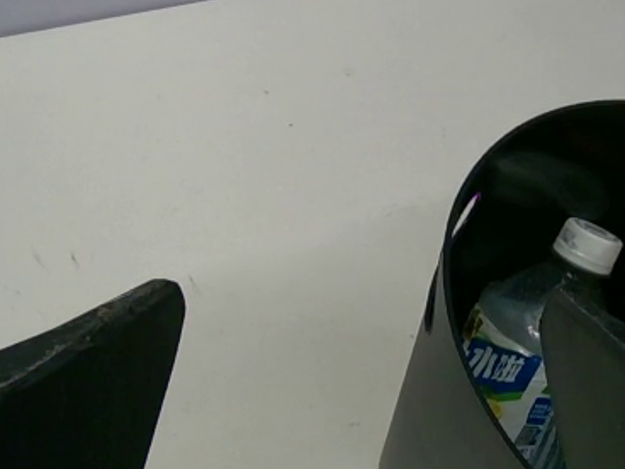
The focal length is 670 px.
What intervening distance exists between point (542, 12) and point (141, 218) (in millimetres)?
485

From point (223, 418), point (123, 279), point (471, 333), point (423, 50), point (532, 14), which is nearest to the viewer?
point (471, 333)

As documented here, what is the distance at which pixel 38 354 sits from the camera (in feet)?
0.337

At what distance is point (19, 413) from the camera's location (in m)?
0.089

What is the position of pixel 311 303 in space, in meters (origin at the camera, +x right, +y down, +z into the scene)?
(0.000, 0.049, 0.482)

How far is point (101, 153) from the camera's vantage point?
0.553 m

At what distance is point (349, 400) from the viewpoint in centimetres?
44.0

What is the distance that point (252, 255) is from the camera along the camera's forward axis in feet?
1.650

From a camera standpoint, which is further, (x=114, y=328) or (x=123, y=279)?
(x=123, y=279)

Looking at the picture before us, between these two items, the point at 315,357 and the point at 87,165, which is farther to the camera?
the point at 87,165

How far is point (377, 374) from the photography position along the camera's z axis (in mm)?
452

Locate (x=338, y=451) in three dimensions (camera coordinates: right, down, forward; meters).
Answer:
(0.017, 0.136, 0.420)

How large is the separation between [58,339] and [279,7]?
0.621 metres

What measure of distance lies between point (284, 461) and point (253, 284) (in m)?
0.129

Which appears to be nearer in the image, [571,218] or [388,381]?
[571,218]

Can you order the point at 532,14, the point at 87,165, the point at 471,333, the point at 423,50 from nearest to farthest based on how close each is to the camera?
the point at 471,333, the point at 87,165, the point at 423,50, the point at 532,14

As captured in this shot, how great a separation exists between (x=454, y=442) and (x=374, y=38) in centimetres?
51.8

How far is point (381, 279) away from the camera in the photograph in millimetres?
496

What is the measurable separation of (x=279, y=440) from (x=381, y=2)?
473mm

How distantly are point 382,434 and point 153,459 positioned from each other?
0.462ft

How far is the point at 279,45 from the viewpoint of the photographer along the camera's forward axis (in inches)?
25.46

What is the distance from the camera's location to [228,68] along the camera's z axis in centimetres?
62.1

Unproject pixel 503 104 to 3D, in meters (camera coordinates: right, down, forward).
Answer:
(0.182, -0.124, 0.618)
